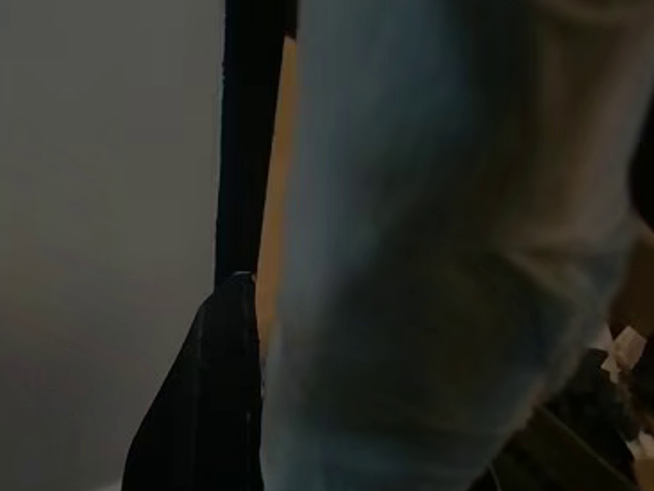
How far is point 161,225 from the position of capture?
50.2 centimetres

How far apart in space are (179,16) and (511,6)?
31.3 centimetres

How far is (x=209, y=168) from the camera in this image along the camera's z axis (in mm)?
485

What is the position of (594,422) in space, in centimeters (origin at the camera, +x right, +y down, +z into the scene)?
(30.2, 20.1, 87.7)

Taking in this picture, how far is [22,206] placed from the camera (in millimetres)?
427

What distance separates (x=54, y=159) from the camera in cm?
41.5

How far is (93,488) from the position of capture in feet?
2.495

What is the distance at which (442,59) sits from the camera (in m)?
0.111

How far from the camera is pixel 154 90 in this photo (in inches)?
16.30

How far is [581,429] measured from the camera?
87.5cm

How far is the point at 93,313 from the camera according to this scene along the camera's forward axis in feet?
1.748

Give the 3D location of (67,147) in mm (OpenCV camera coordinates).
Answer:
(-152, -58, 413)

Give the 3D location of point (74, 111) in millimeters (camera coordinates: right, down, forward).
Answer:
(-142, -76, 397)
